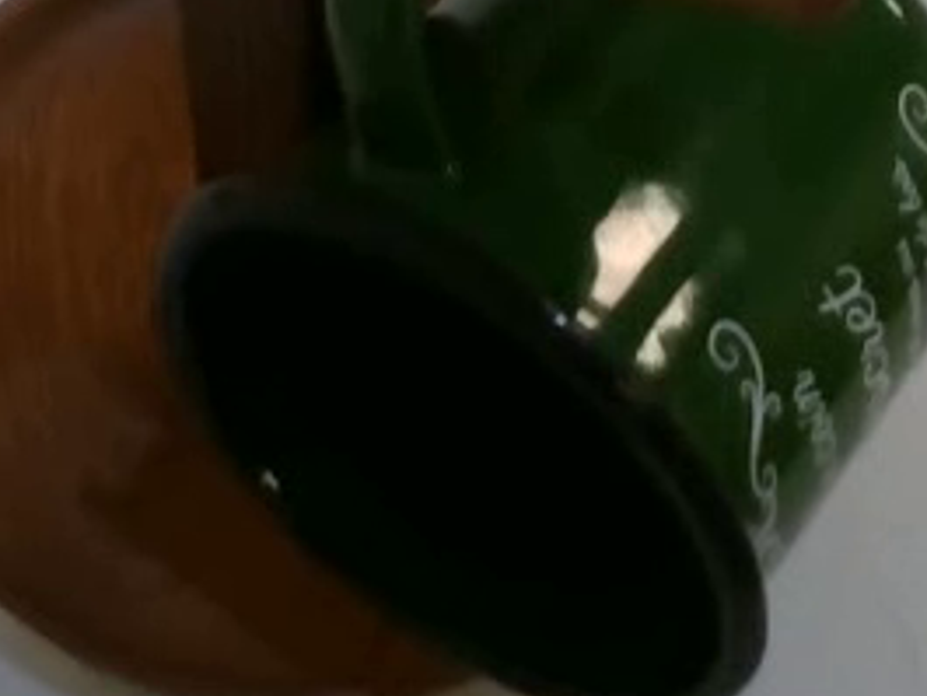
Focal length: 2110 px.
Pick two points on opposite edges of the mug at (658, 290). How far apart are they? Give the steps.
Real span ≈ 7.7 cm
Edges: (343, 115), (881, 414)
Span in pixels = sqrt((881 - 343)^2 + (414 - 115)^2) = 616 px
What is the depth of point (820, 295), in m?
0.245
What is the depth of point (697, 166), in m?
0.240
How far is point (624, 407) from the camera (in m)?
0.226
